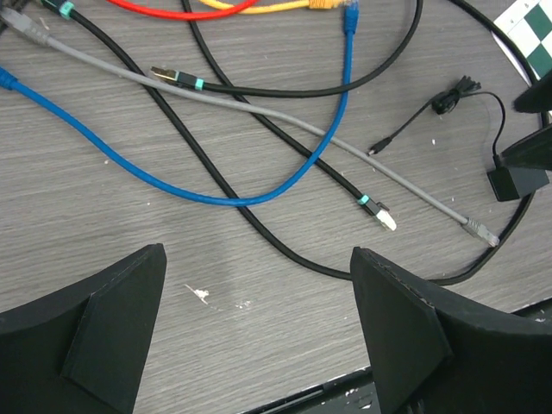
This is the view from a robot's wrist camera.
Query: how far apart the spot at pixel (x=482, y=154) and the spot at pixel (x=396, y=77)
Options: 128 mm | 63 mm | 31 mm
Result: 128 mm
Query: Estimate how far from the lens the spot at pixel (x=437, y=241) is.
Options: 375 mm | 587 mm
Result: 375 mm
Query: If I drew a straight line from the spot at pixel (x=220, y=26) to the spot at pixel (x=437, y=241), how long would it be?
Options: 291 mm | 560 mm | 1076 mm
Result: 291 mm
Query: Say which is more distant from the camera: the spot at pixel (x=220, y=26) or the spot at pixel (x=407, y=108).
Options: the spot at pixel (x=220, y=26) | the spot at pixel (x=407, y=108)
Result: the spot at pixel (x=407, y=108)
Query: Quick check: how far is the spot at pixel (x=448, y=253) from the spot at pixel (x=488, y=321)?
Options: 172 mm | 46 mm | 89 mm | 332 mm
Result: 332 mm
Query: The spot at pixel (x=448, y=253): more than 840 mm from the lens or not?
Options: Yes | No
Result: No
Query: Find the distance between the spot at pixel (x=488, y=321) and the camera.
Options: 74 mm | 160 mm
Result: 74 mm
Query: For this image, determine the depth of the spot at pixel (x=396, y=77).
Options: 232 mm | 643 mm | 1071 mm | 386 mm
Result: 386 mm
